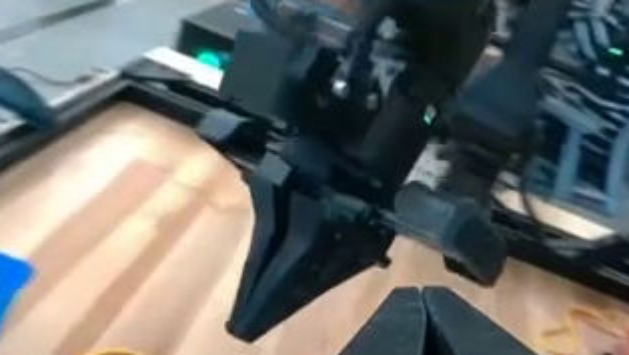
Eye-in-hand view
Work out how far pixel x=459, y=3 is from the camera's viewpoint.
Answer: 10.6in.
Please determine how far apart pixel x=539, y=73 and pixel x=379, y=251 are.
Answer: 14.0in.
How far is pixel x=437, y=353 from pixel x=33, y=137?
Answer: 20.7in.
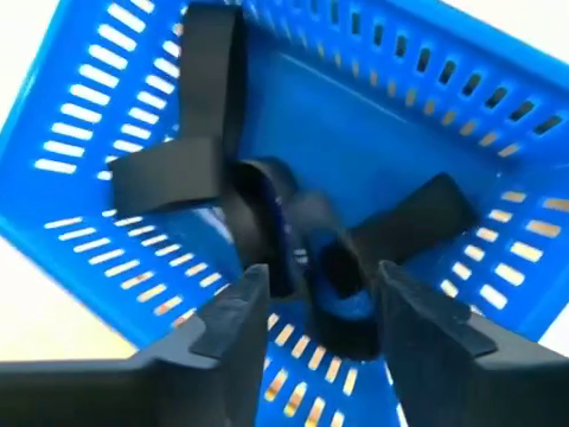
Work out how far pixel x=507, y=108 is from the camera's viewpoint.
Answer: 3.8in.
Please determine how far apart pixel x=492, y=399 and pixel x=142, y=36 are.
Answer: 5.6in.
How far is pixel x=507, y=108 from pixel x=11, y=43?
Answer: 8.6in.
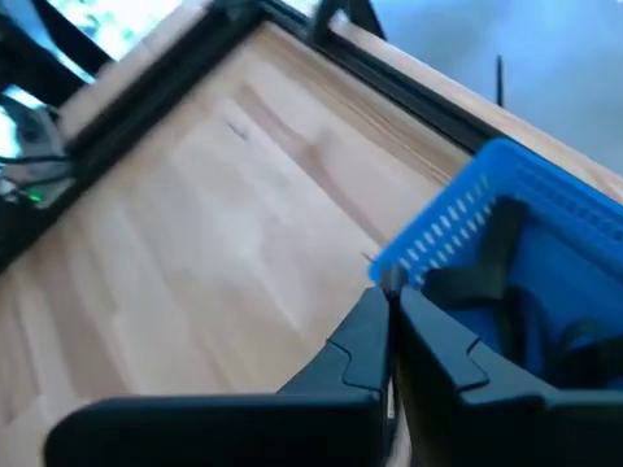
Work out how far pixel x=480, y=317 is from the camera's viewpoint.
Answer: 9.8in.
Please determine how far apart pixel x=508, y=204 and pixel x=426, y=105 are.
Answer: 4.5in.
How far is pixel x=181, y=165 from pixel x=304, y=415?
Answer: 17.5in.
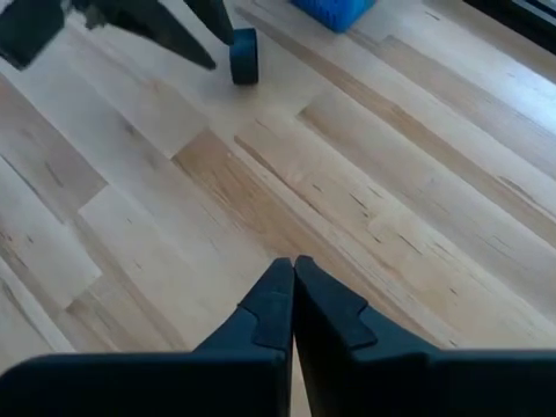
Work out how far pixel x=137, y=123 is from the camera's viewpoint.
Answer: 11.3in.
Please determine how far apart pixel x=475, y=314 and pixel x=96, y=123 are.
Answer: 11.9in.
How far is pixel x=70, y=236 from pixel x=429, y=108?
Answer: 11.1in.
